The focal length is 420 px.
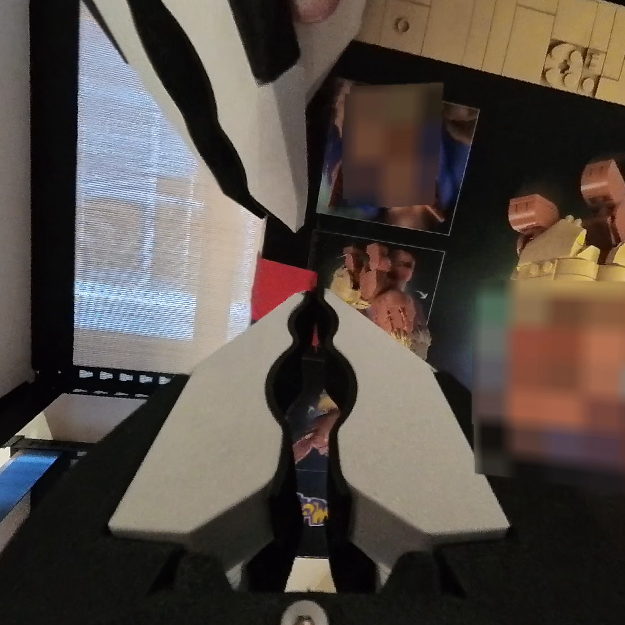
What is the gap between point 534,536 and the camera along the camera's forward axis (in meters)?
0.06

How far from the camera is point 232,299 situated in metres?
0.68

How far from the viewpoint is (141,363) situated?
67.6 centimetres

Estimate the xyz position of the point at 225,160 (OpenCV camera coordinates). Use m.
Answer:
(-0.032, -0.054, 0.157)

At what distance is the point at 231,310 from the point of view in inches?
26.79

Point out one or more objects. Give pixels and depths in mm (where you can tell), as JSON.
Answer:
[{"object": "black toy-brick box", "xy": [496, 134], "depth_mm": 170}, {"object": "red tape band", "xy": [283, 281]}]

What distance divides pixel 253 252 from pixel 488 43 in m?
0.53

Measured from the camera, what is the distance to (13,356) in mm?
590

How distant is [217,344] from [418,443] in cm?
63.6

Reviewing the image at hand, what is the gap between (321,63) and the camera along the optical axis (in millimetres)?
134

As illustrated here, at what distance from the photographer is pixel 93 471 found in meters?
0.07

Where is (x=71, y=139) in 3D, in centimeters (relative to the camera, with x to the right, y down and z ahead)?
(-32.9, -23.2, 59.2)

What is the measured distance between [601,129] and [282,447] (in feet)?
0.60

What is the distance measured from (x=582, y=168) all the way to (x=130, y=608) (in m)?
0.21

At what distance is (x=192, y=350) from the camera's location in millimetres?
685
